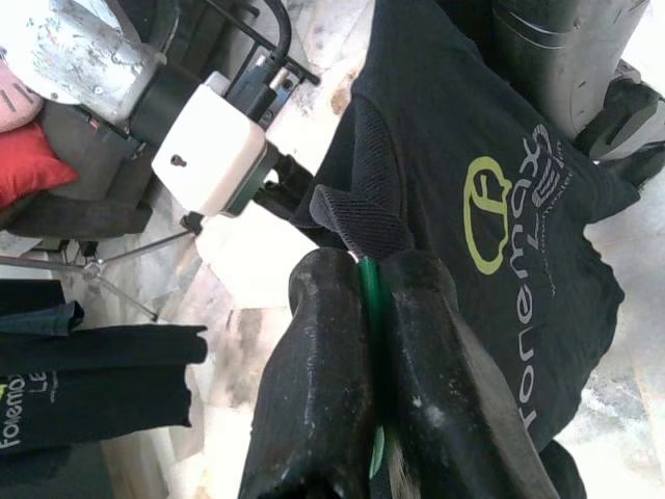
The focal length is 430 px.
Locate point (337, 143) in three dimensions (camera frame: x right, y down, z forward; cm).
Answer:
(0.0, -4.0, 15.9)

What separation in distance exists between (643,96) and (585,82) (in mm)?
93

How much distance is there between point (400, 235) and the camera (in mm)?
110

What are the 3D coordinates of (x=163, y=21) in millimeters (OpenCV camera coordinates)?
(-407, -532, 976)

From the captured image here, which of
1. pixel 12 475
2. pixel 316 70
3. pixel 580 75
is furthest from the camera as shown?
pixel 316 70

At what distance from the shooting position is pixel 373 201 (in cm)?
12.1

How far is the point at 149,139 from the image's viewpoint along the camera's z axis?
22.3 cm

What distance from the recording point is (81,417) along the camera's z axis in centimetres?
95.2

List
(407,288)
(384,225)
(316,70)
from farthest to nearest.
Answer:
(316,70)
(384,225)
(407,288)

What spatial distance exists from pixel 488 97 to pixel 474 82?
0.013 meters

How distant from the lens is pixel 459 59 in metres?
0.232

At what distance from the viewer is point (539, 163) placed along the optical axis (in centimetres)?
27.8

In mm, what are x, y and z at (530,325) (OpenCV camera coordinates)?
(120, 48, 261)

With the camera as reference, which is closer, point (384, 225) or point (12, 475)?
point (384, 225)

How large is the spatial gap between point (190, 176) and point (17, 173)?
1.368m

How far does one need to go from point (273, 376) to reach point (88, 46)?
21.4cm

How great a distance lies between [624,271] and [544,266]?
494mm

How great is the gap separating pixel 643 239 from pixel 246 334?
974mm

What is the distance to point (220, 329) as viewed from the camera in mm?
1311

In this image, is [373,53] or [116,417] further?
[116,417]

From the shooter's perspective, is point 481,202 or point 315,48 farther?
point 315,48

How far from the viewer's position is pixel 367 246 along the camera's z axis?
10.3 centimetres

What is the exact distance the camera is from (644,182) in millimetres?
661
